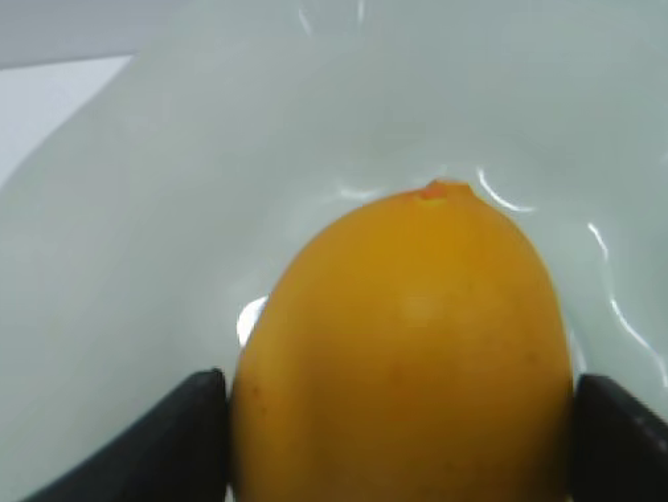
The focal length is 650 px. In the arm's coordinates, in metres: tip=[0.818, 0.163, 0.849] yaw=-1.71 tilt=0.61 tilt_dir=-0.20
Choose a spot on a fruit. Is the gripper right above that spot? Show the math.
Fruit: pixel (402, 391)
Where the gripper would land: (398, 440)
Offset right in the picture ≈ -0.001 m
Offset up in the picture ≈ 0.008 m
Picture right, in the arm's axes = (cos(yaw), sin(yaw)) = (cos(-1.71), sin(-1.71)) = (-0.139, -0.990)
Picture up, in the arm's axes = (-sin(yaw), cos(yaw)) = (0.990, -0.139)
Move = offset right × picture right + offset up × picture up = -0.001 × (-0.139, -0.990) + 0.008 × (0.990, -0.139) = (0.008, 0.000) m
New position = tip + move = (0.818, 0.163) + (0.008, 0.000) = (0.826, 0.163) m
Distance to move = √(0.008² + 0.000²) = 0.008 m
Lined up (within 0.02 m)? 0.008 < 0.02, so yes
